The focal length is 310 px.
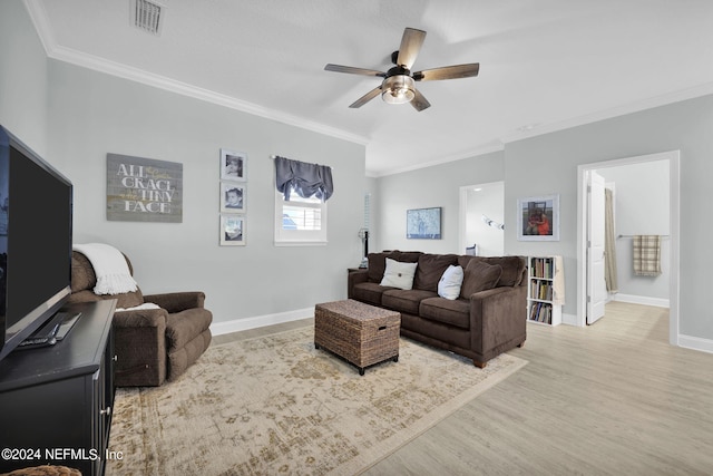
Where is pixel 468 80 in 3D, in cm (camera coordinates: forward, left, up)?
(306, -112, 157)

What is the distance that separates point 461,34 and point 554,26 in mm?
663

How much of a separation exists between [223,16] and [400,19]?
1286 mm

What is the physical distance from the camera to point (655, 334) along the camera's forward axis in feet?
11.9

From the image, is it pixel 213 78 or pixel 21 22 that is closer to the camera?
pixel 21 22

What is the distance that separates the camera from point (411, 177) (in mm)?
6754

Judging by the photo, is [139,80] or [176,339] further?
[139,80]

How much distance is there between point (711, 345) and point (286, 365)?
4.19m

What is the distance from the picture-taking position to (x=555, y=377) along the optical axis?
251 centimetres

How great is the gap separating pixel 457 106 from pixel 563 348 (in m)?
2.93

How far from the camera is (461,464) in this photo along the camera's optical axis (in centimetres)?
155

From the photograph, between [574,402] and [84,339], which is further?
[574,402]

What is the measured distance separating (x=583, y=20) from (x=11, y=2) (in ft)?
12.4

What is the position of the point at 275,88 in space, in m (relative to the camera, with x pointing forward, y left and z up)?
(3.31, 0.88, 1.62)

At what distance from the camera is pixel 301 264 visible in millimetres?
4250

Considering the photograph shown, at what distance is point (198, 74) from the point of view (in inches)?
119

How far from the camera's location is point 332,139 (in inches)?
182

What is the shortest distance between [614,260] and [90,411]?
721cm

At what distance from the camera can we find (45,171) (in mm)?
1402

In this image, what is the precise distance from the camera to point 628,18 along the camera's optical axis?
2186 mm

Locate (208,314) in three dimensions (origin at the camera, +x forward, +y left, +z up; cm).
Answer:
(277, 134, -70)

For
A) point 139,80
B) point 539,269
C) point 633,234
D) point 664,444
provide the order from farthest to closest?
point 633,234 > point 539,269 > point 139,80 > point 664,444

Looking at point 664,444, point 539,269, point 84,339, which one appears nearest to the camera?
point 84,339
